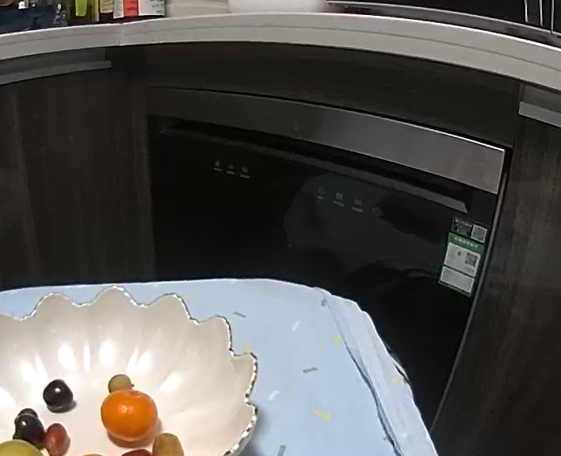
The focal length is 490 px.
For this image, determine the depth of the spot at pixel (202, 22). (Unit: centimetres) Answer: Roughly 63.8 centimetres from the viewpoint.
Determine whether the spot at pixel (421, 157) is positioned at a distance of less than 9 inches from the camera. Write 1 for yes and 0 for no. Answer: 0
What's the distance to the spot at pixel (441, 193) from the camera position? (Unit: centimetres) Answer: The spot at pixel (441, 193) sits about 53.4 centimetres away.
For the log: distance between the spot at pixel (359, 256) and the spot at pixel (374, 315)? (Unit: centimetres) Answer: I'd say 8.1 centimetres.
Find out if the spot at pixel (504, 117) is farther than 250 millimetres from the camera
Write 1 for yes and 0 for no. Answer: 1
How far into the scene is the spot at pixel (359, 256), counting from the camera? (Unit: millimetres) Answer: Depth: 626 millimetres.
